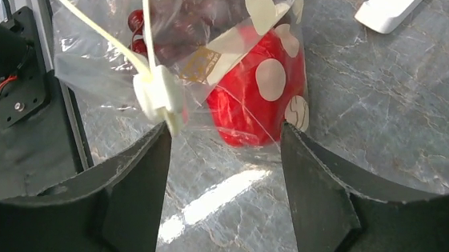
Operator: Compute the lateral displacement of the red pepper @ <247, 103> from the center of the fingertips. [inches] Digits only. Use signs: + is right.
Robot: 0.6
Operator: How far forward along the tool axis does the red pepper @ <247, 103> sit relative to the gripper's fingertips, in inches? Digits only.
Robot: 2.0
